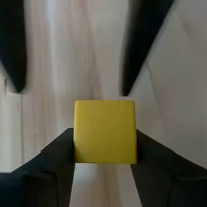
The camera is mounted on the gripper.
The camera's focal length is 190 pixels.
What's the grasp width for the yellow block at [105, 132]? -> 2.9 centimeters
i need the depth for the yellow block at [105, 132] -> 8.7 centimeters
